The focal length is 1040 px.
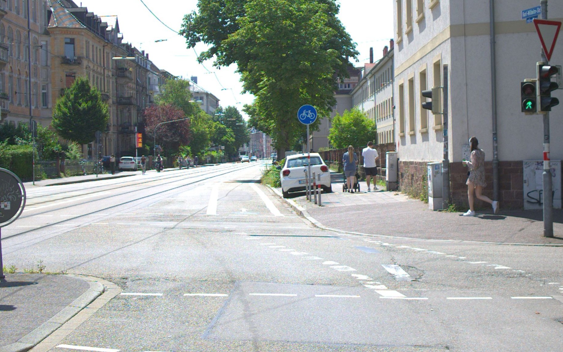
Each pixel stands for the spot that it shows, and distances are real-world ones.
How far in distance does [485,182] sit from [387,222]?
7.76 feet

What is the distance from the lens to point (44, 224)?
23.1 m

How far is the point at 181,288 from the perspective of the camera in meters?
11.8

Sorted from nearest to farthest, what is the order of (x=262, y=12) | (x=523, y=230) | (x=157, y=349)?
(x=157, y=349)
(x=523, y=230)
(x=262, y=12)

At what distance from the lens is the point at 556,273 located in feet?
43.0

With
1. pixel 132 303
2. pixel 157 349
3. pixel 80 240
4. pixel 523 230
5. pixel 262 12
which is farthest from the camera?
pixel 262 12

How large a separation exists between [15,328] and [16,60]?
7305 cm

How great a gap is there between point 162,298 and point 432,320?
2.94 m

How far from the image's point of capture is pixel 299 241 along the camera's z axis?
18238mm

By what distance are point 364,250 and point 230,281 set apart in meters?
4.53

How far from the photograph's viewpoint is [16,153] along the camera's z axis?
59.5m

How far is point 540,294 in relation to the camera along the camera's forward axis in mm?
11615

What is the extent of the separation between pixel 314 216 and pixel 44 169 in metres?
35.6

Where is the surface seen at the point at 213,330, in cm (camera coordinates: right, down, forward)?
(-60, 135, 922)

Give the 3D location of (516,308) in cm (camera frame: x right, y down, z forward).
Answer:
(235, 132, 1046)

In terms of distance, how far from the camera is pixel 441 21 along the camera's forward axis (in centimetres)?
2602

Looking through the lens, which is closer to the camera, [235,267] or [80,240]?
[235,267]

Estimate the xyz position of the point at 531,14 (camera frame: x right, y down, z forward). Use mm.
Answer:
(4537, -2903, 18858)

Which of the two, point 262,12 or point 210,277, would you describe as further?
point 262,12

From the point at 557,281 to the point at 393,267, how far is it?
235 centimetres

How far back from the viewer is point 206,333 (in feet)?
29.5

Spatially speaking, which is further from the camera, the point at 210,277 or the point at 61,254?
the point at 61,254

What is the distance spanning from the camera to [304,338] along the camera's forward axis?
28.6 ft
